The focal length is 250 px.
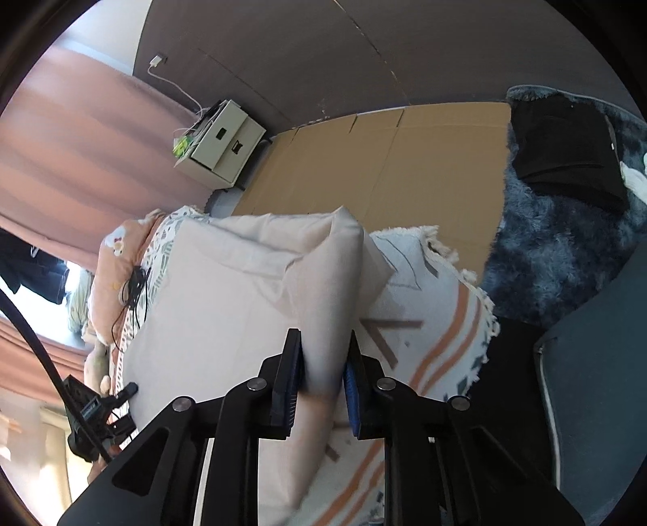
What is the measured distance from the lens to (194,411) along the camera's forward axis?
6.6cm

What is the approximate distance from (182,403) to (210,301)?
15.0cm

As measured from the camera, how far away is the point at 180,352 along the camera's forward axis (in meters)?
0.21

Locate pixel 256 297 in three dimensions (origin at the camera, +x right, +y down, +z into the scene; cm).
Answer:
(-4.6, 2.0, 17.3)

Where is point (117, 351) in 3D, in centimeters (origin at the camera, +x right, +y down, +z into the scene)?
(-73.9, 29.6, 65.1)

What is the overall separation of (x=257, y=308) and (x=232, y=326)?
0.03 metres

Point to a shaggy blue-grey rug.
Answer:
(557, 259)

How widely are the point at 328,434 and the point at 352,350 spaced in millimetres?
45

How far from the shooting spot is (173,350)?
225mm

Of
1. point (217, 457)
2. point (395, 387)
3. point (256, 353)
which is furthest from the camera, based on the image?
point (256, 353)

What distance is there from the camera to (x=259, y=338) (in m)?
0.16

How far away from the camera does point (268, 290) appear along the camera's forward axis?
0.17m

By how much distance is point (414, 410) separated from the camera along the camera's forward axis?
6.4cm

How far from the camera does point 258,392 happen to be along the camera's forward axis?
0.244 ft

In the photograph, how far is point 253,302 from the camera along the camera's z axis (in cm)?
17.3

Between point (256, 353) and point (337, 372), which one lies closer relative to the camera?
point (337, 372)

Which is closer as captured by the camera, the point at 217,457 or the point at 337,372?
the point at 217,457
